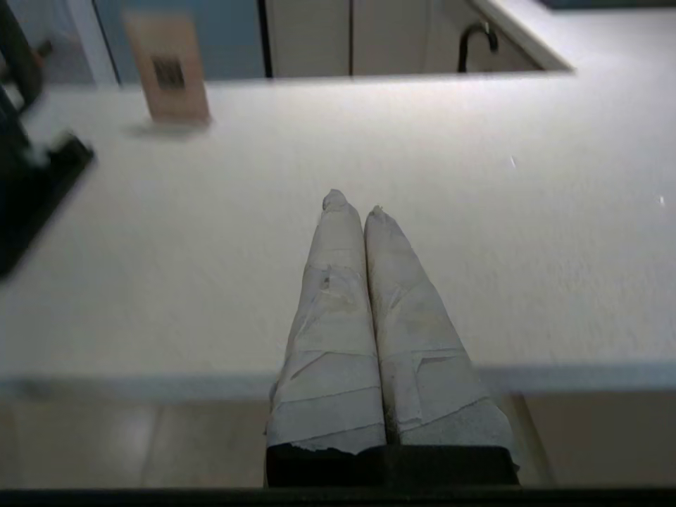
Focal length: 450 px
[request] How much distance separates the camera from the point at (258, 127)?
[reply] 65.6 centimetres
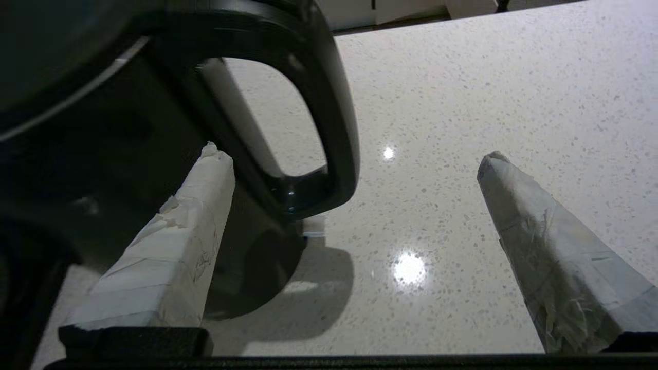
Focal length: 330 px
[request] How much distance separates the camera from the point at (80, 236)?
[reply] 14.0 centimetres
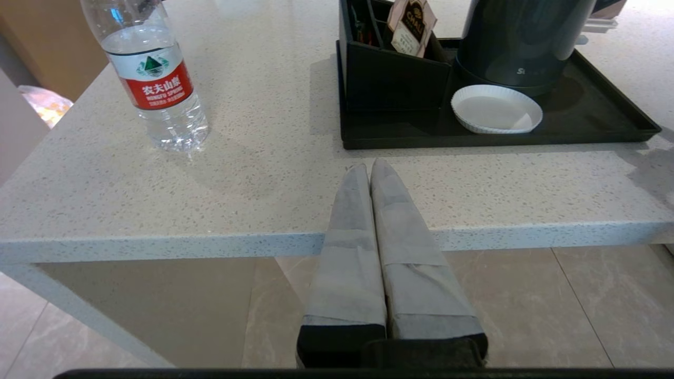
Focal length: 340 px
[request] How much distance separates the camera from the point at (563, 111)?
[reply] 42.0 centimetres
